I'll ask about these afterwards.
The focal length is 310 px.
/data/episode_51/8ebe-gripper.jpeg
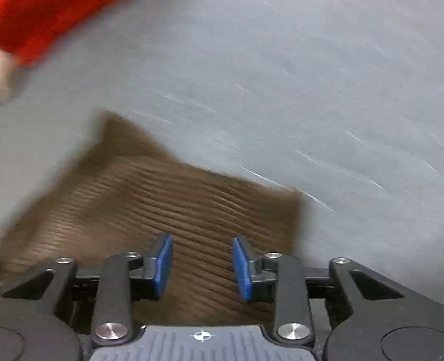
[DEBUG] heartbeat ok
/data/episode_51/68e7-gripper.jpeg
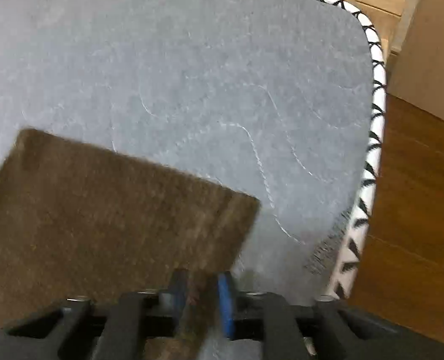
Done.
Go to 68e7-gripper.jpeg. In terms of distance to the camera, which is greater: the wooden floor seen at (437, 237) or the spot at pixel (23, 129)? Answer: The wooden floor seen at (437, 237) is the farther one.
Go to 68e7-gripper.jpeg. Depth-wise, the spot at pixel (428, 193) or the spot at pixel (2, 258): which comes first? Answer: The closer one is the spot at pixel (2, 258).
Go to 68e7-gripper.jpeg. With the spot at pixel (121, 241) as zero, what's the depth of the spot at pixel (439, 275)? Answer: Roughly 52.4 centimetres farther from the camera.
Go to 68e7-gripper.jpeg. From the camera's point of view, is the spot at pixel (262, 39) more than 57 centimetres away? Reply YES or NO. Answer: NO
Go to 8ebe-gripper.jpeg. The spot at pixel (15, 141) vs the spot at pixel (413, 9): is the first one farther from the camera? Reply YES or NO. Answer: YES
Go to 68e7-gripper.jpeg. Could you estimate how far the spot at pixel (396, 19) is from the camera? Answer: 31.7 centimetres or so.
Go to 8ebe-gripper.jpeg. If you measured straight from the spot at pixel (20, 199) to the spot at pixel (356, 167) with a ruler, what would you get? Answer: About 50.3 centimetres.
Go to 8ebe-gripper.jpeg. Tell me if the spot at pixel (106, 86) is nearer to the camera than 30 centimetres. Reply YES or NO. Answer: NO
